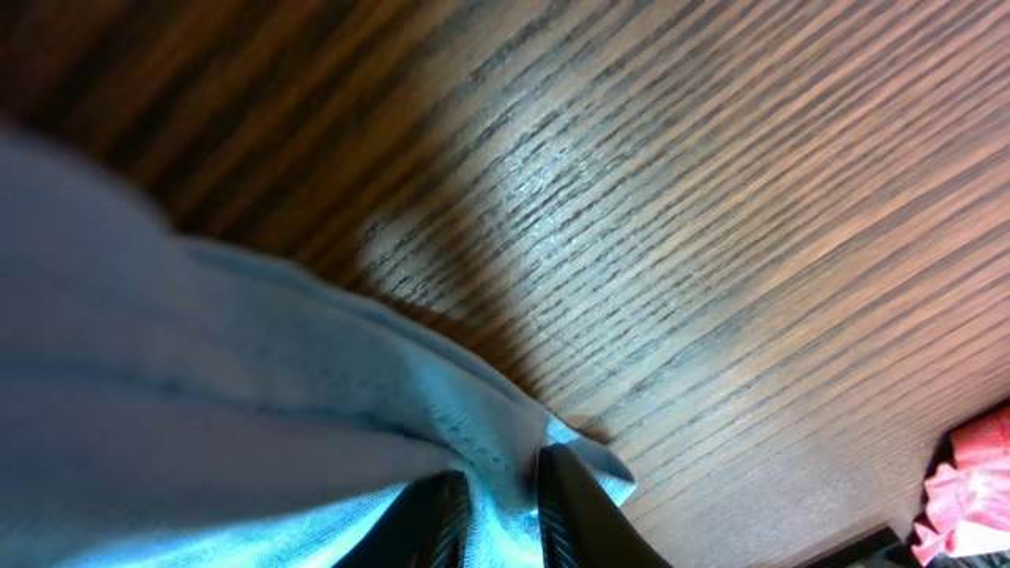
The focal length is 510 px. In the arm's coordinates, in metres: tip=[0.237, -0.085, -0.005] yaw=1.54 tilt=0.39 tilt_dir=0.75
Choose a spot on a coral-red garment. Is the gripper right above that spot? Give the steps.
Coral-red garment: pixel (966, 530)
Going straight down, the gripper lands at: (499, 470)
Offset right in the image ≈ 0.216 m
Offset up in the image ≈ -0.143 m
Image right, in the arm's axes = (cos(yaw), sin(yaw)) = (cos(1.54), sin(1.54)) = (0.031, 1.000)
Image up, in the arm's axes = (-sin(yaw), cos(yaw)) = (-1.000, 0.031)
Move = offset right * image right + offset up * image up = 0.216 * (0.031, 1.000) + (-0.143) * (-1.000, 0.031) = (0.150, 0.212) m
Goal = tip + move = (0.237, -0.085) + (0.150, 0.212) = (0.387, 0.127) m
Distance to move = sqrt(0.150^2 + 0.212^2) = 0.260 m
Lined up (within 0.02 m)? 0.260 >= 0.02, so no
